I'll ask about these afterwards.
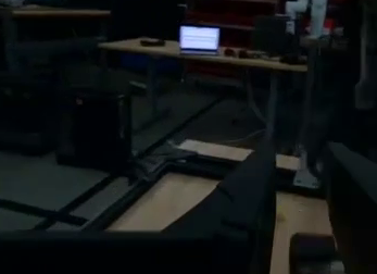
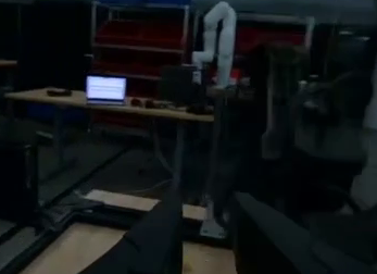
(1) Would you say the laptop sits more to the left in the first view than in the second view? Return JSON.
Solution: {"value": "no"}
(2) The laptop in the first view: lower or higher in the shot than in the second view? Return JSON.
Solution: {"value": "higher"}
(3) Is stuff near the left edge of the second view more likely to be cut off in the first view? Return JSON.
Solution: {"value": "no"}
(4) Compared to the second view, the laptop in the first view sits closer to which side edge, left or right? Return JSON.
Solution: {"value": "right"}
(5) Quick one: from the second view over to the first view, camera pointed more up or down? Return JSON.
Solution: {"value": "down"}
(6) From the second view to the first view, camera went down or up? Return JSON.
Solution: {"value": "down"}
